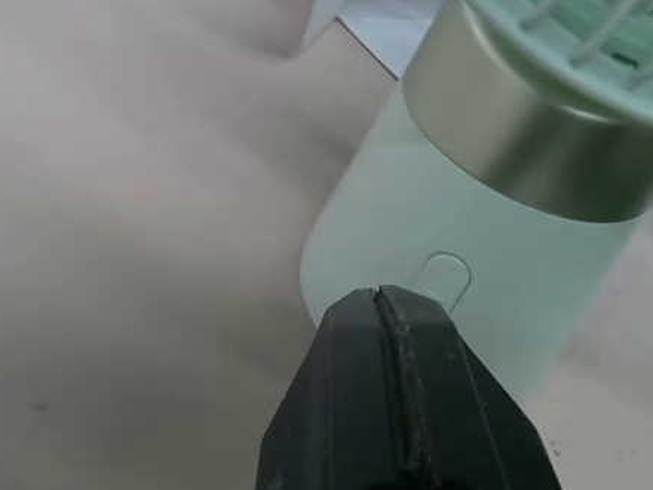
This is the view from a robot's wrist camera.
Please estimate how far the button seen at (444,276) lies from pixel (505,106).
A) 7.3 centimeters B) 3.9 centimeters
Answer: B
How far away from the viewer does pixel (97,238) sit?
A) 15.5 centimeters B) 8.1 centimeters C) 29.4 centimeters
Answer: A
What's the depth of pixel (193,251) in this frame?
A) 49.2 centimeters B) 16.3 centimeters C) 9.4 centimeters D) 28.3 centimeters
Answer: B
please estimate depth for pixel (625,420)
A) 10.0 centimeters B) 46.7 centimeters C) 16.8 centimeters D) 28.0 centimeters
Answer: C
How much distance separates the camera from the button seen at (444,276)?
A) 28.4 centimeters B) 13.3 centimeters
Answer: B
Could you work out the distance between pixel (625,420) and pixel (193,251)?
A) 13.5 centimeters B) 27.4 centimeters C) 55.8 centimeters
Answer: A
